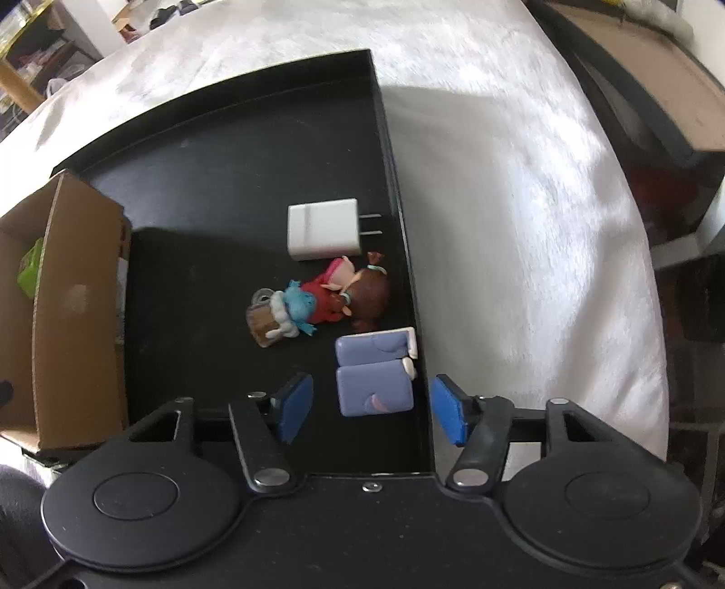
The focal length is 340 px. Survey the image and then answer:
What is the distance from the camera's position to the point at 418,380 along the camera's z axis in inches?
6.92

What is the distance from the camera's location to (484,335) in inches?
7.45

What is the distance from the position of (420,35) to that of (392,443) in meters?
0.38

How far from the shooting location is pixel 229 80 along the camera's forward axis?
0.756 feet

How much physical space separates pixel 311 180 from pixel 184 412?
194 millimetres

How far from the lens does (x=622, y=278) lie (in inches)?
7.36

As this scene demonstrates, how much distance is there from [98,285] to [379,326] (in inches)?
7.86

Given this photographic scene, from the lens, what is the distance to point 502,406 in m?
0.09

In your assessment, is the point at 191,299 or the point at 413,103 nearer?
the point at 191,299

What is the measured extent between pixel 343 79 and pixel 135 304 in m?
0.26

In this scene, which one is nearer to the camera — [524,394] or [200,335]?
[524,394]

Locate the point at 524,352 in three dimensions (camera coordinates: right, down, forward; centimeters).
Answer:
(9.0, 3.2, 18.4)

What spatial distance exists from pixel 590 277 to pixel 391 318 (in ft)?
0.43

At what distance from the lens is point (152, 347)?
0.21 metres

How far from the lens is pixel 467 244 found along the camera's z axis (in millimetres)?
205

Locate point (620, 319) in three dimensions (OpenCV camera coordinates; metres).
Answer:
(0.168, 0.014, 0.182)

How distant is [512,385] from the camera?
180 mm

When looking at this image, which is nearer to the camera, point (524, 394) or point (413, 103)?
point (524, 394)

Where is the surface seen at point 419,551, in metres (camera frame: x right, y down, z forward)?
(0.007, 0.038, 0.040)

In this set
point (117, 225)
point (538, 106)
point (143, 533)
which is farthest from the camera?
point (538, 106)

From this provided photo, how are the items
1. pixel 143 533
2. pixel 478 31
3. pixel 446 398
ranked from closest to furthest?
pixel 143 533 → pixel 446 398 → pixel 478 31

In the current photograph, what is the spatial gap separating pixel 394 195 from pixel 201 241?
146 millimetres

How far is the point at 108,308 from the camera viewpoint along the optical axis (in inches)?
7.44
